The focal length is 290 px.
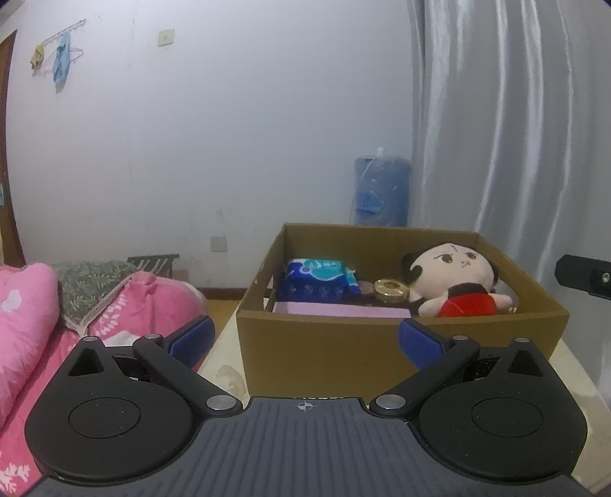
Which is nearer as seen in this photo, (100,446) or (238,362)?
(100,446)

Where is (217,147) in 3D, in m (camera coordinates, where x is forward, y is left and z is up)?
(1.152, 0.397, 0.455)

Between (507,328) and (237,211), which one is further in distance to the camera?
(237,211)

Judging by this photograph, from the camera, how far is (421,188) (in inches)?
33.03

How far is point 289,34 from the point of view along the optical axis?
37.81 inches

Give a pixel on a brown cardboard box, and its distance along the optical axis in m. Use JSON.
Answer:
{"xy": [325, 356], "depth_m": 0.240}

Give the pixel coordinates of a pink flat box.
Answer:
[340, 309]

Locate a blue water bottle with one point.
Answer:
(382,195)

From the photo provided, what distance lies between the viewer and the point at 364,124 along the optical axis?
3.540 ft

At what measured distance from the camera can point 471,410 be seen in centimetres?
5.3

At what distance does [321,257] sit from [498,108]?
0.477m

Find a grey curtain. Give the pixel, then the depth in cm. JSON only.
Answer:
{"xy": [516, 134], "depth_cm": 42.0}

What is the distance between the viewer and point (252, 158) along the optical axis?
1.171 metres

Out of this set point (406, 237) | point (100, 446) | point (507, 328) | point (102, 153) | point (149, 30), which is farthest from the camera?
point (102, 153)

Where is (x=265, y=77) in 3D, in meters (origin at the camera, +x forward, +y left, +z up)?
(1.036, 0.181, 0.734)

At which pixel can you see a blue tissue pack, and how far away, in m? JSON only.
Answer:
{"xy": [317, 283], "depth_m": 0.424}

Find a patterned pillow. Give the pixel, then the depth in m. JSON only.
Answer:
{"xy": [88, 283], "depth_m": 0.485}

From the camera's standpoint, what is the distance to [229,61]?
39.68 inches

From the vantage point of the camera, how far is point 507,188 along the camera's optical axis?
465 millimetres

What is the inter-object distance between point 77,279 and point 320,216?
0.986 metres

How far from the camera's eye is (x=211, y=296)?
1.433 meters

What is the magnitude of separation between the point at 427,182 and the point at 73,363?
0.870 metres

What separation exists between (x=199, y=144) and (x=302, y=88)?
0.506 metres
